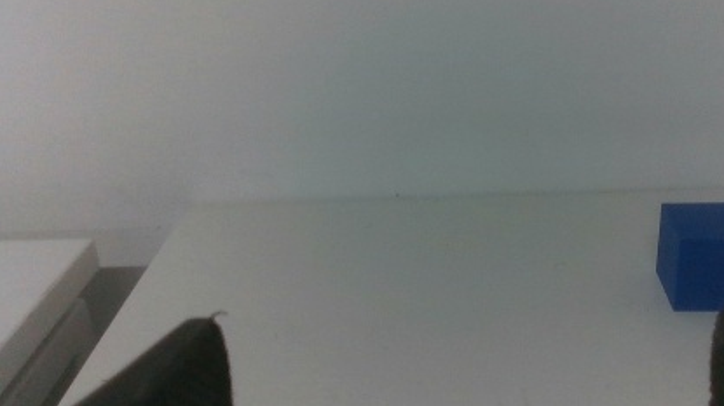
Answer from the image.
Question: Does the blue cube located at (710, 236) lie closer than 8 inches to the tips of the claw? (yes/no)
Answer: No.

